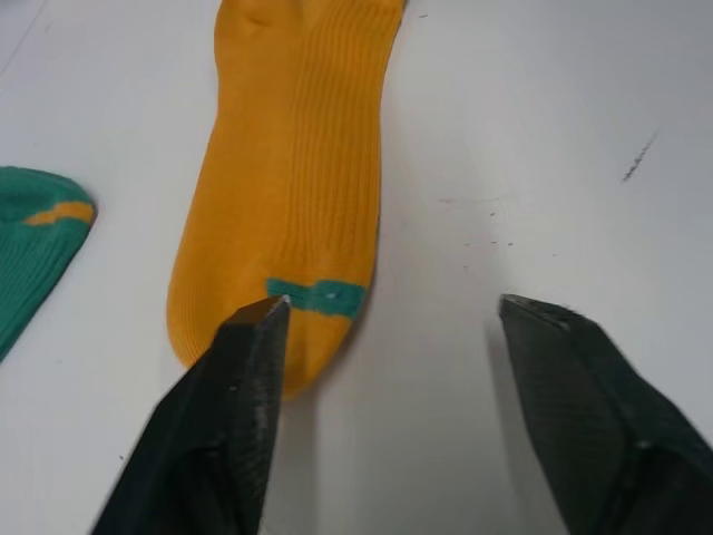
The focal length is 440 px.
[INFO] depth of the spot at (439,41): 17.3 centimetres
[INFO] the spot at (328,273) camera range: 12.2 centimetres
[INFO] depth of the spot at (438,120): 15.2 centimetres
